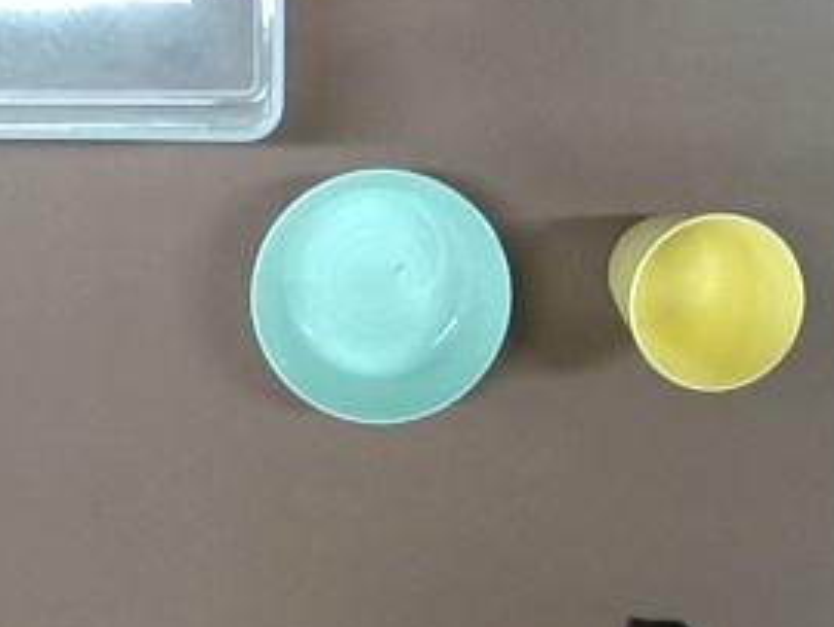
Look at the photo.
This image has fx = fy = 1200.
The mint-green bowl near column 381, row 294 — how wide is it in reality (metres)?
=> Approximately 0.121 metres.
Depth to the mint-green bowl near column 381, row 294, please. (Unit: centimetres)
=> I'd estimate 59.1 centimetres.
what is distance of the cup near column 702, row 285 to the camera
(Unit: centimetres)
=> It's roughly 57.4 centimetres from the lens.
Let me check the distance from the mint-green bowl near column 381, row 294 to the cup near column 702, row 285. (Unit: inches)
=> Around 6.1 inches, point to point.
